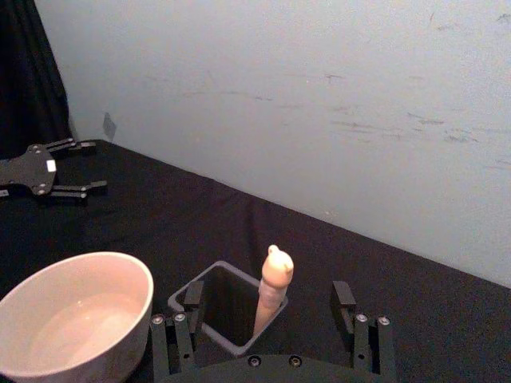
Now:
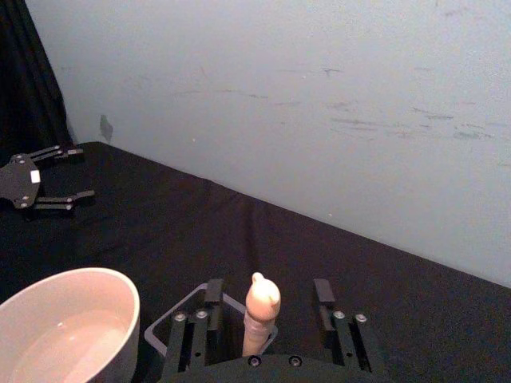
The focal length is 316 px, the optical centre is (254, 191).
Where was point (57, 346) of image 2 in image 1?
[71, 325]
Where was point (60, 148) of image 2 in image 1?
[73, 141]
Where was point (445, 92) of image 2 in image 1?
[437, 99]
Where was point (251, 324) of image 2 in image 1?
[267, 290]
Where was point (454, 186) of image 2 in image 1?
[444, 186]
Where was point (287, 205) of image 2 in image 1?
[286, 203]
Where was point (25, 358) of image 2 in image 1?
[41, 334]
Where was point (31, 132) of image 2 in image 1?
[33, 127]
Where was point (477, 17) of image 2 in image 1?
[466, 32]
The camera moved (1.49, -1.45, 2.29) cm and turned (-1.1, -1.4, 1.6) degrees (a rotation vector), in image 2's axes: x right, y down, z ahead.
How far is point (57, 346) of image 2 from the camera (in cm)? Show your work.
Match in image 1: (71, 325)
Lens distortion: small
Without the rotation = (71, 325) rotated by (1.1, 1.4, -1.6) degrees = (86, 321)
Parallax in x = 86 - 57 = 29 px
Pixels from centre = 86 - 254 = -168 px
Depth = (focal length × move right - pixels from centre × move ahead) / parallax = (316 × 1.49 - (-168) × 2.29) / 29 = (470.84 - (-384.72)) / 29 = 855.56 / 29 = 29.5 cm
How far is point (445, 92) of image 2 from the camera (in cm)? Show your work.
Match in image 1: (437, 99)
Lens distortion: small
Without the rotation = (437, 99) rotated by (1.1, 1.4, -1.6) degrees = (446, 86)
Parallax in y = 86 - 92 = -6 px, too small to triangulate
Estimated depth ≈ 31.7 cm
